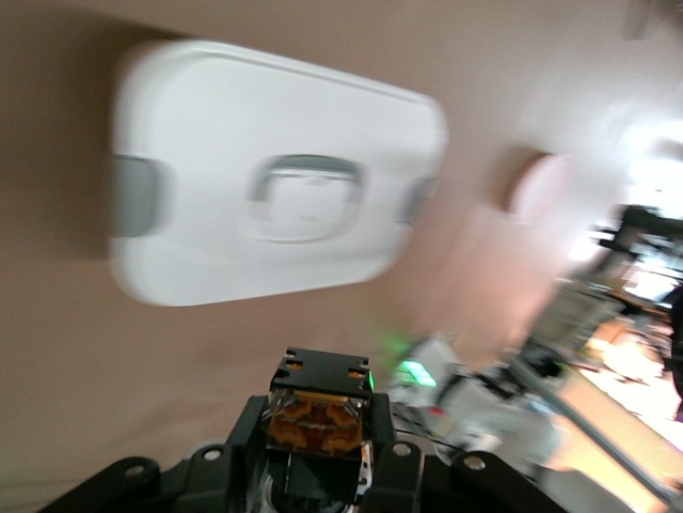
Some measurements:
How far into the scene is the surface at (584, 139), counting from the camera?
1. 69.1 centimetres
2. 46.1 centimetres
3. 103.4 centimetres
3
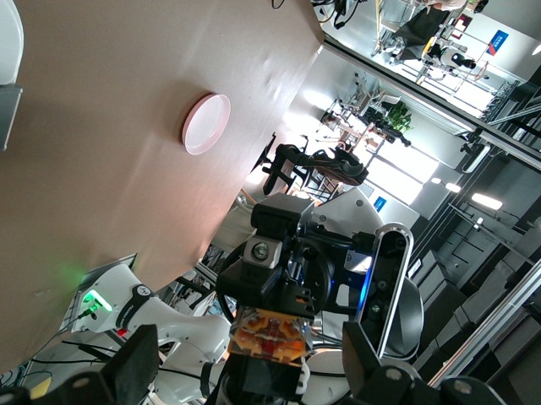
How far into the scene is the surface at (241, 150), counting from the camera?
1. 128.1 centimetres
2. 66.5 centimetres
1
